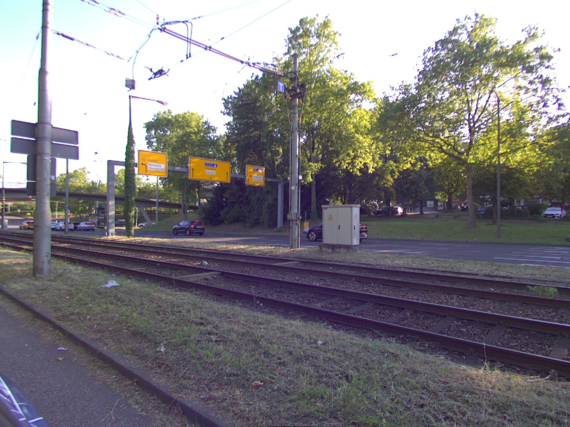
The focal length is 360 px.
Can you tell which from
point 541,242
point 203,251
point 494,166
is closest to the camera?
point 203,251

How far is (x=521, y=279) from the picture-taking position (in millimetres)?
8350

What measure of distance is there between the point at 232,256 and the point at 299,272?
5.12 m

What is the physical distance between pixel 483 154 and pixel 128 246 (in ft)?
99.7

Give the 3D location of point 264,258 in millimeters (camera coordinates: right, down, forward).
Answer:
(-759, 1628, 13192)

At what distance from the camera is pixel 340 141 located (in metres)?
35.9

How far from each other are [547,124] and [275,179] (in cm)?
2870

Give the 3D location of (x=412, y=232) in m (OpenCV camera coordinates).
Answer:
(11.00, 1.63, 30.59)

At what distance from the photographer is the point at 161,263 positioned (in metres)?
11.6

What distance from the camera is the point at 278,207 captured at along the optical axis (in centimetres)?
4033

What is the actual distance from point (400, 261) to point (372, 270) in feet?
4.59

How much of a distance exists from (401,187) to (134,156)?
40503 millimetres

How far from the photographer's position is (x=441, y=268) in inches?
388

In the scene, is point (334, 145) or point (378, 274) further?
point (334, 145)

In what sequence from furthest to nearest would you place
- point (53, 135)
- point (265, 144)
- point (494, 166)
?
1. point (265, 144)
2. point (494, 166)
3. point (53, 135)

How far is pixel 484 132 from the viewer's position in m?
26.2

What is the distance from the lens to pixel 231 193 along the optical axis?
161 ft

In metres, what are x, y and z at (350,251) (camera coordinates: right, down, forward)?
(2.34, 1.33, 12.72)

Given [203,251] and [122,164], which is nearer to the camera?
[203,251]

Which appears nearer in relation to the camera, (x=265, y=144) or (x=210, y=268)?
(x=210, y=268)

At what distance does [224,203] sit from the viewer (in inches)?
1984

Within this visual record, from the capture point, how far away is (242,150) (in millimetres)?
45781

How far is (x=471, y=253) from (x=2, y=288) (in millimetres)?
16493
